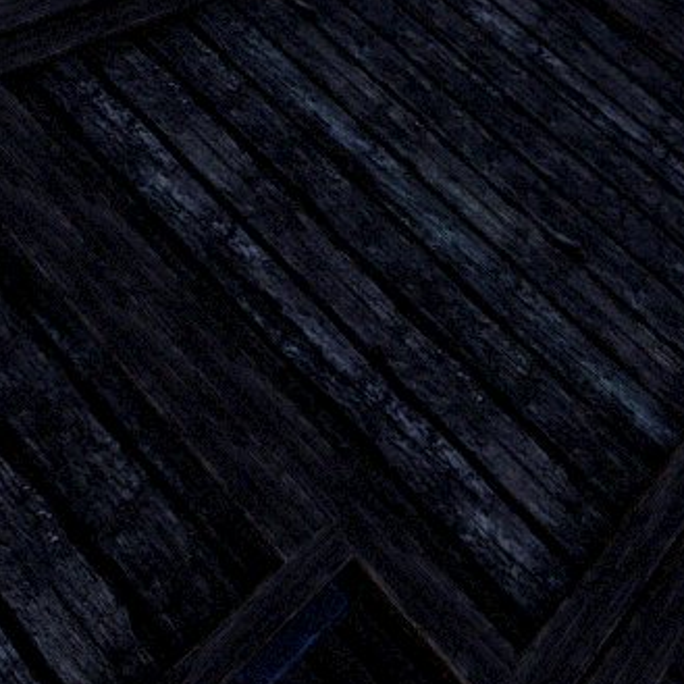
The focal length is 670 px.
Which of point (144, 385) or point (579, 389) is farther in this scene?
point (579, 389)

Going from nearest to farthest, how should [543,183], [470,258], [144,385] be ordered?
1. [144,385]
2. [470,258]
3. [543,183]

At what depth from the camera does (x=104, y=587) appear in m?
1.93

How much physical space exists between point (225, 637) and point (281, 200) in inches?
56.9

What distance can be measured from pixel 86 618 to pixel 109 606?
6cm

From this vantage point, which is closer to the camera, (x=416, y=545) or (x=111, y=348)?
(x=416, y=545)

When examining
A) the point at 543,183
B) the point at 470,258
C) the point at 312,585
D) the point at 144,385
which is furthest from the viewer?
the point at 543,183

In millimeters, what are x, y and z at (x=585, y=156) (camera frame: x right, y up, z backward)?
(1090, 831, -2788)

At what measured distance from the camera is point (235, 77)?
9.07 ft

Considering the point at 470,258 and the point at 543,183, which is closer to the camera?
the point at 470,258

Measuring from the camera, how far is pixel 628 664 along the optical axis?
1.90 m

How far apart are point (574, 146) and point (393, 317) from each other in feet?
4.09

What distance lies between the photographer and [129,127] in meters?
2.60

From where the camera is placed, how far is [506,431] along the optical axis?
220 cm

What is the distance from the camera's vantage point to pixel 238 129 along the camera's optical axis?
2.65m

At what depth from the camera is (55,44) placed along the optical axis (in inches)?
106

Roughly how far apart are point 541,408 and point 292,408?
84cm

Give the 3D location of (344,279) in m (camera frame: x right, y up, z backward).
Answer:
(0.02, 0.23, -2.40)

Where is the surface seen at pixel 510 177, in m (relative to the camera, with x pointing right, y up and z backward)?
(0.71, 0.70, -2.68)

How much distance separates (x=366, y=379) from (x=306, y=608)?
0.70 meters

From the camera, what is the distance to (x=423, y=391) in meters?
2.24

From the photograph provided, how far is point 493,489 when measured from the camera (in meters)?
2.12

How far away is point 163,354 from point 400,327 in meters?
0.77
